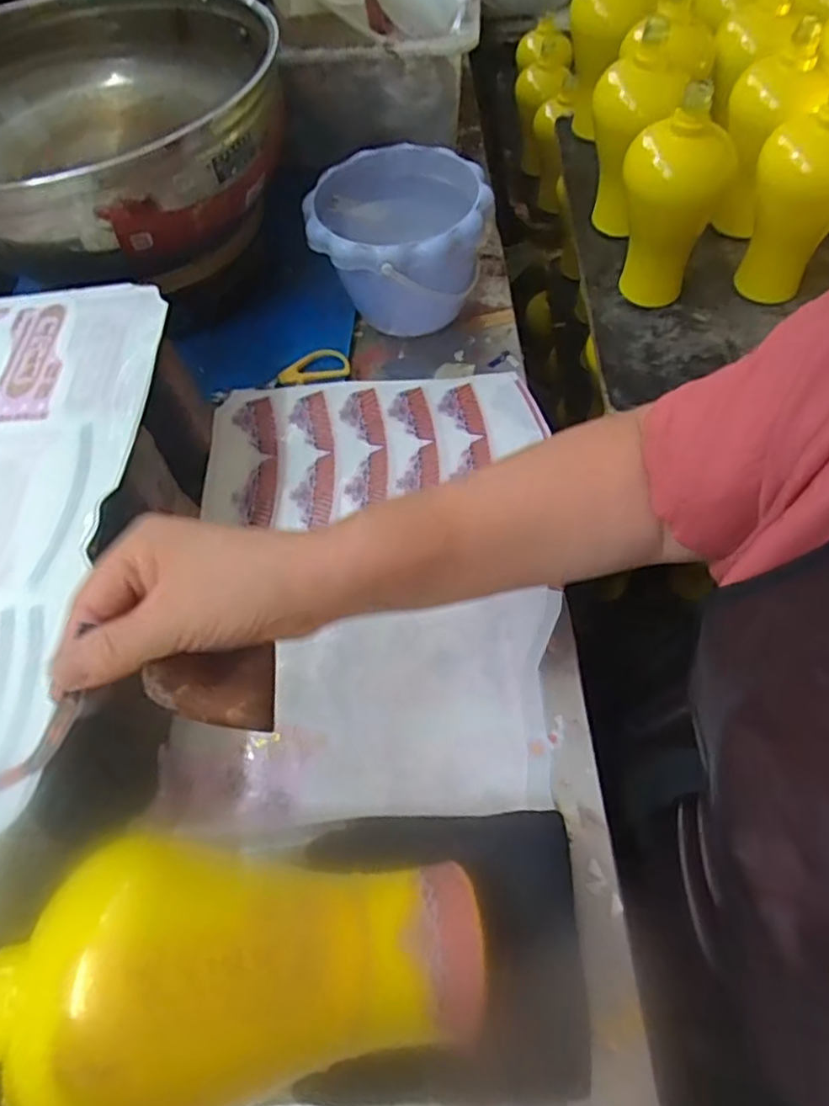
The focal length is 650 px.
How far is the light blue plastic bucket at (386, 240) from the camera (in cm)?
60.4
